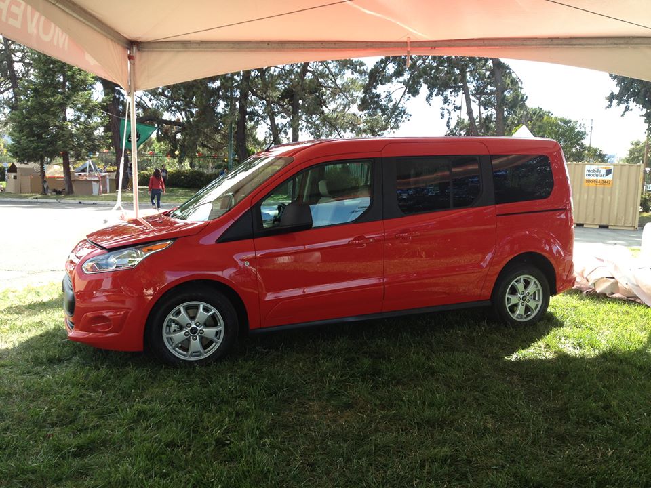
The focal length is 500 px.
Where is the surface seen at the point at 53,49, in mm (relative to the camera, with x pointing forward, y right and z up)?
(5043, -2744, 1958)

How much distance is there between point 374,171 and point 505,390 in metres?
2.12

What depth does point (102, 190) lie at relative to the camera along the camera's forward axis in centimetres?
3266

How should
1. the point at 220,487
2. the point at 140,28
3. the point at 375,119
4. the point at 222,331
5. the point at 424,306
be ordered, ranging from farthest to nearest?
the point at 375,119
the point at 140,28
the point at 424,306
the point at 222,331
the point at 220,487

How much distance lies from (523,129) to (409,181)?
28.4 ft

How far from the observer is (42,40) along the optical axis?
480 cm

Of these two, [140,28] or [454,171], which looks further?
[140,28]

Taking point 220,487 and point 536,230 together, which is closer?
point 220,487

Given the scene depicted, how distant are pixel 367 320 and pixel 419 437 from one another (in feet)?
6.12

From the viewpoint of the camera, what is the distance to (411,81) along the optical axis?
36.2m

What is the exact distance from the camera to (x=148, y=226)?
446 cm

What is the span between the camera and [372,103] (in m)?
36.0

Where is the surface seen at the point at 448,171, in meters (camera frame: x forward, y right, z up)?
(4.78, 1.18, 0.69)

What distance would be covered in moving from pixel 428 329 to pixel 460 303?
0.42m

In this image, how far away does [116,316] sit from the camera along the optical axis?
3805 millimetres

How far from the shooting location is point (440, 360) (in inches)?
165

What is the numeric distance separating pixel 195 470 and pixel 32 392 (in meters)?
1.64

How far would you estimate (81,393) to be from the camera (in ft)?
11.6

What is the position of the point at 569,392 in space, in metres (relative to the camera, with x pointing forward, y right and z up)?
(3.60, 1.75, -1.07)

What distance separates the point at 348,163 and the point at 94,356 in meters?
2.71

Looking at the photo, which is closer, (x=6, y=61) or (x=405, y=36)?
(x=405, y=36)

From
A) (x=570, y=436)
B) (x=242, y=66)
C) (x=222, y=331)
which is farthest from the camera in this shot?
(x=242, y=66)

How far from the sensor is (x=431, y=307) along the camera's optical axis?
4766mm
